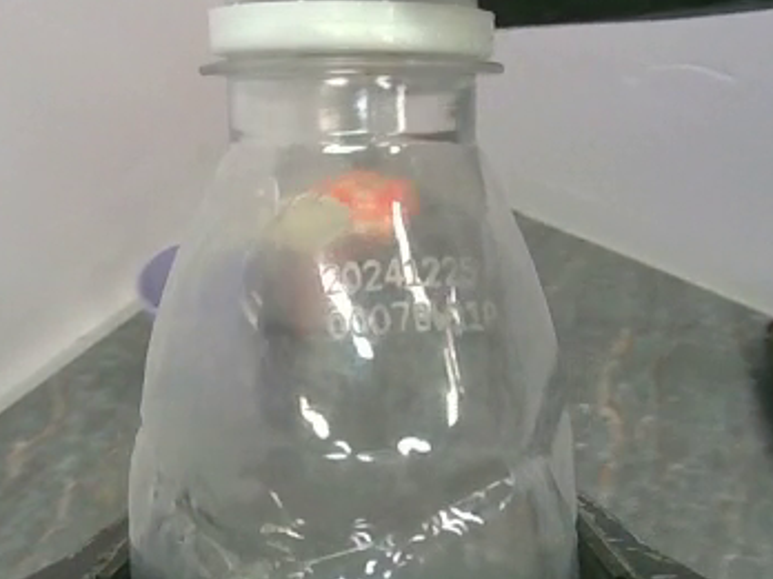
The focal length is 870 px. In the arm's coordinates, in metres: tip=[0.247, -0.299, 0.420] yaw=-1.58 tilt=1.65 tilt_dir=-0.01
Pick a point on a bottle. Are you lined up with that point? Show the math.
Bottle: pixel (354, 464)
Spot straight below the gripper: (370, 504)
Error right in the image ≈ 0.003 m
Error up in the image ≈ -0.035 m, after correcting for the viewing angle (in raw pixels, the point is above the landing spot)
Image right, in the arm's axes = (cos(yaw), sin(yaw)) = (cos(-1.58), sin(-1.58)) = (-0.009, -1.000)
Image up, in the arm's axes = (-sin(yaw), cos(yaw)) = (1.000, -0.009)
Move = error right · image right + error up · image up = 0.003 · (-0.009, -1.000) + (-0.035) · (1.000, -0.009) = (-0.035, -0.003) m
Target = tip + move = (0.247, -0.299) + (-0.035, -0.003) = (0.212, -0.302) m
Distance to move = √((-0.035)² + (-0.003)²) = 0.035 m
Lined up (within 0.02 m)? 0.035 ≥ 0.02, so no
